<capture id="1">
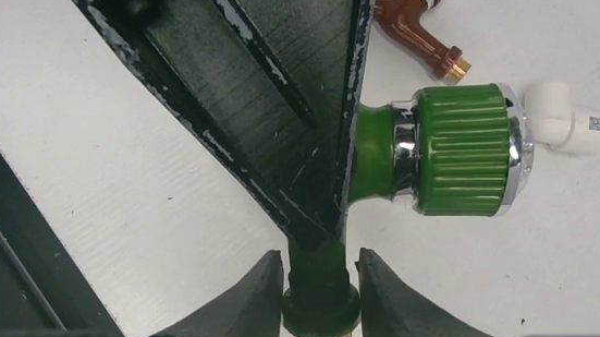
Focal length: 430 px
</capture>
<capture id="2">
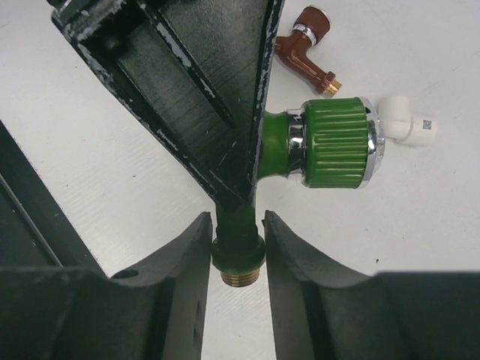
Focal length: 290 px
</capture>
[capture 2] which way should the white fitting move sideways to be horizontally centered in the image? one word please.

Left.

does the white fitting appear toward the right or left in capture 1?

Right.

